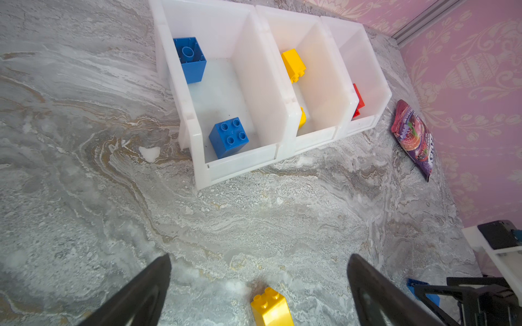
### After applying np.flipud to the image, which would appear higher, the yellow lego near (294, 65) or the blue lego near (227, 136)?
the blue lego

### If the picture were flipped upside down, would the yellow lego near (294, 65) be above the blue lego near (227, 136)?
no

